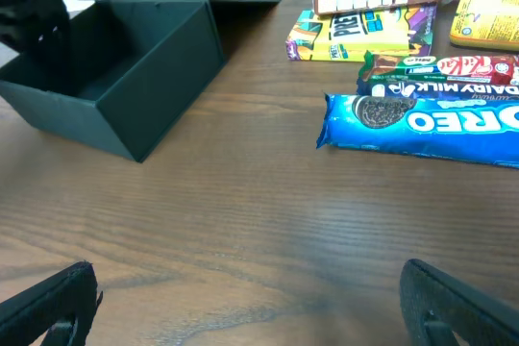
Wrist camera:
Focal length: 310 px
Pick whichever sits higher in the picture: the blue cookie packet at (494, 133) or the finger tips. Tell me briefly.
In the picture, the blue cookie packet at (494, 133) appears higher than the finger tips.
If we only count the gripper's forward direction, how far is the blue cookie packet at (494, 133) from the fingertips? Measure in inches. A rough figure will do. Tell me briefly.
Looks like 5 inches.
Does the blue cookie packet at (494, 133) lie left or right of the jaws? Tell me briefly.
That's right.
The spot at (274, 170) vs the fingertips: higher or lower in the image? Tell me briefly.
In the image, the spot at (274, 170) appears higher than the fingertips.
